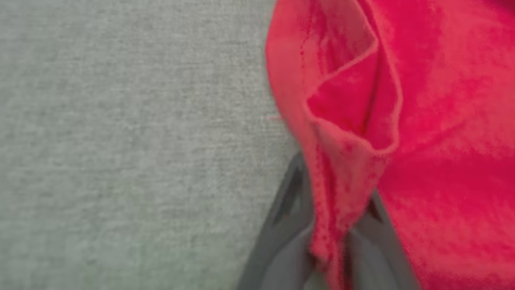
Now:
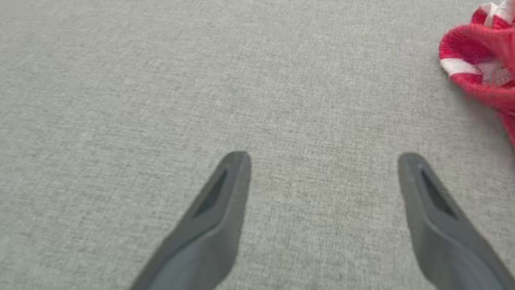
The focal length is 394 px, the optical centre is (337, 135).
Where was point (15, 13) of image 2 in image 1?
out of view
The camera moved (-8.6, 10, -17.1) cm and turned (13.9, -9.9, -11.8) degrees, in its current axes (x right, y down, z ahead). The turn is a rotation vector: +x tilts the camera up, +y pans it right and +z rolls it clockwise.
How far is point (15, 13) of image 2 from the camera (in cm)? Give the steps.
In image 1: out of view, so can't triangulate
Estimated depth: about 27.9 cm
